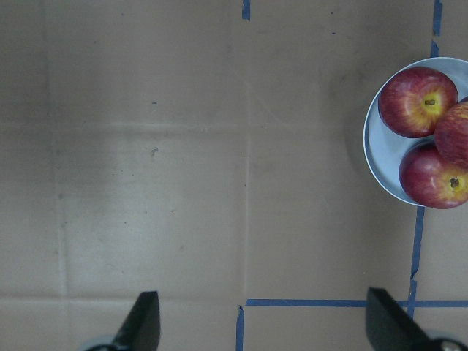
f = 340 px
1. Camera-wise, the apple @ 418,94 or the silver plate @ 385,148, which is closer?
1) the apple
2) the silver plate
1
